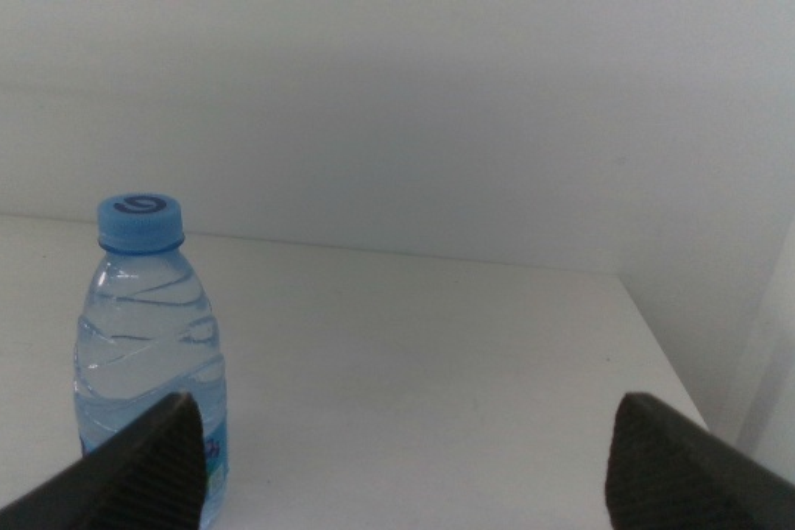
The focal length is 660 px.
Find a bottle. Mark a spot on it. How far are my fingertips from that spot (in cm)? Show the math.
Where the fingertips would meet: pixel (403, 447), depth ≈ 11.9 cm
Bottle: pixel (147, 355), depth ≈ 27.5 cm
Forward = object depth − fingertip depth = 27.5 − 11.9 = 15.6 cm
Right of the fingertips ≈ -9.6 cm
Down from the fingertips ≈ 0.4 cm
Distance = √(forward² + right² + down²) = √(15.6² + (-9.6)² + 0.4²) = 18.3 cm
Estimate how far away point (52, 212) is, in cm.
66.6
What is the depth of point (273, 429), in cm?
40.2
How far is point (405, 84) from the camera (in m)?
0.590
